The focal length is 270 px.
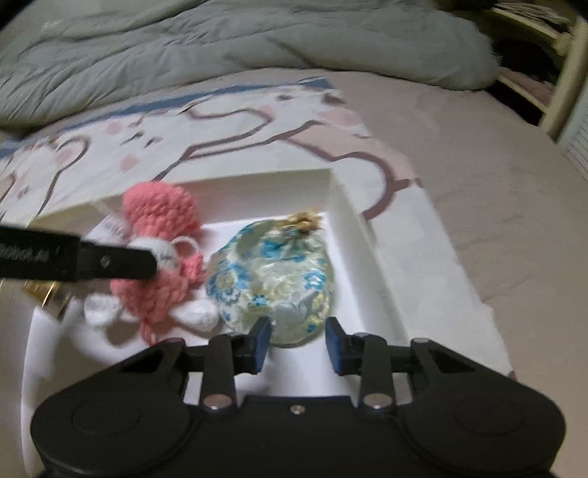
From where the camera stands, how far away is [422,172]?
0.346 m

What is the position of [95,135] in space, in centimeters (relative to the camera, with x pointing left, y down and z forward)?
(35.1, -20.5, 33.7)

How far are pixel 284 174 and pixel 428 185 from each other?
0.215m

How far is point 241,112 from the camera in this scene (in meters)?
0.375

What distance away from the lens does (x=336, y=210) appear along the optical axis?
22.7cm

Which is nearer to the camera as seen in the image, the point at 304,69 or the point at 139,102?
the point at 139,102

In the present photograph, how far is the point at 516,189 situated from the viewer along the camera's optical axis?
1.151ft

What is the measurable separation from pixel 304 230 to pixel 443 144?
37.8 cm

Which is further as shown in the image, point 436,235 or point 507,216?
point 507,216

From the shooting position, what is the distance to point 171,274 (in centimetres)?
15.9

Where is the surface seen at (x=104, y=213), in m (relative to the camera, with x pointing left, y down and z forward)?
(0.180, -0.038, 0.203)

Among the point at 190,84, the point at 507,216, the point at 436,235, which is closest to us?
the point at 436,235

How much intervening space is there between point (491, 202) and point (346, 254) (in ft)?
0.912

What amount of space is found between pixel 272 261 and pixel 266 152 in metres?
0.198

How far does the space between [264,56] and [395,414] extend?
2.335 ft

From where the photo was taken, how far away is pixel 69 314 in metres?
0.173

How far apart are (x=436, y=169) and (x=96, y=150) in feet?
1.723

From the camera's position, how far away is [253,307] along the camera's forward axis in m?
0.148

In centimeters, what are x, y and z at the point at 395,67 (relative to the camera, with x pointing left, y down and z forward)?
(-25.9, -50.8, 58.0)

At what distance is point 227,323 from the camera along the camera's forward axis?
0.508ft

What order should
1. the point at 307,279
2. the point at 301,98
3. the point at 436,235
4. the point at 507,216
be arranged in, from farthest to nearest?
the point at 301,98, the point at 507,216, the point at 436,235, the point at 307,279

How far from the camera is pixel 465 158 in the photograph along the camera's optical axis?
383mm

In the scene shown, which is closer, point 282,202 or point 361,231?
point 361,231
